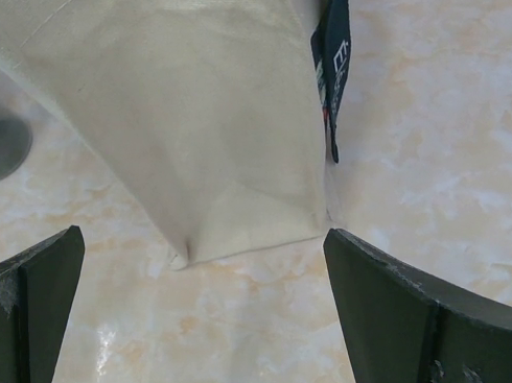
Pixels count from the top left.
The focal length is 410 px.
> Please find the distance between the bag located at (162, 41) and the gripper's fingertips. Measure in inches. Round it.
about 4 inches
